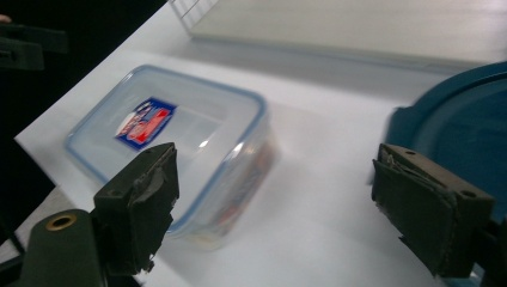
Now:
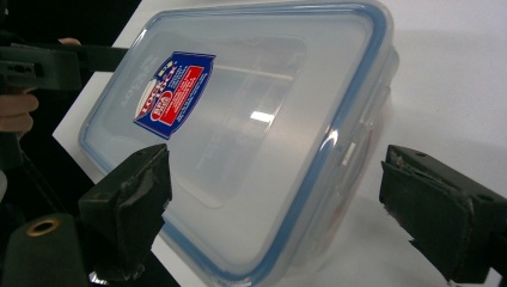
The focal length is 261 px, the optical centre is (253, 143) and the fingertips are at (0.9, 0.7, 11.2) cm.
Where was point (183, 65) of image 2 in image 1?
[156, 106]
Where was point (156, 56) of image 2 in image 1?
[137, 96]
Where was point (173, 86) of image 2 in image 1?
[147, 119]
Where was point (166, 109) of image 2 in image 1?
[140, 133]
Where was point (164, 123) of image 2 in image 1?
[136, 142]
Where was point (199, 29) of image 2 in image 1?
[170, 84]
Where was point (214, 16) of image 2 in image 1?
[182, 78]
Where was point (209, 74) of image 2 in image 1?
[173, 116]
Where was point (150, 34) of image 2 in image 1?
[135, 77]
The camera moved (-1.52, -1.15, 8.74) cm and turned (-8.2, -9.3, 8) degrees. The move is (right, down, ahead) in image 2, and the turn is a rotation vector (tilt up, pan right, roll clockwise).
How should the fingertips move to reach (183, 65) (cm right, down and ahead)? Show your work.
Match in image 1: (156, 106)
Lens distortion: small
Without the rotation = (156, 106) rotated by (8.2, 9.3, -8) degrees = (193, 80)
Parallax in y = 80 − 65 = 15 px
Pixels from centre = 80 − 143 = -63 px
Depth = (focal length × move down − pixels from centre × move ahead) ÷ parallax = (261 × (-1.15) − (-63) × 8.74) ÷ 15 = (-300.15 − (-550.62)) ÷ 15 = 250.47 ÷ 15 = 16.7 cm
Right of the camera = (x − centre x) × depth ÷ focal length = (183 − 253) × 16.7 ÷ 261 = -4.5 cm
Down from the camera = (y − centre y) × depth ÷ focal length = (65 − 143) × 16.7 ÷ 261 = -5.0 cm
From the fingertips = (right, down, depth) − fingertips = (-4.5, -5.0, 16.7) − (0.9, 0.7, 11.2) = (-5.4, -5.7, 5.5) cm
Between the fingers? no
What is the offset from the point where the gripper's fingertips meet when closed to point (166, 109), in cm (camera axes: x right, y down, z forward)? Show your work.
Match in image 1: (140, 133)
Lens distortion: small, but the parallax is too slight for a reliable depth
Depth ≈ 15.3 cm
Right of the camera = (x − centre x) × depth ÷ focal length = (166 − 253) × 15.3 ÷ 261 = -5.1 cm
Down from the camera = (y − centre y) × depth ÷ focal length = (109 − 143) × 15.3 ÷ 261 = -2.0 cm
From the fingertips = (right, down, depth) − fingertips = (-5.1, -2.0, 15.3) − (0.9, 0.7, 11.2) = (-6.0, -2.7, 4.1) cm
Between the fingers? no
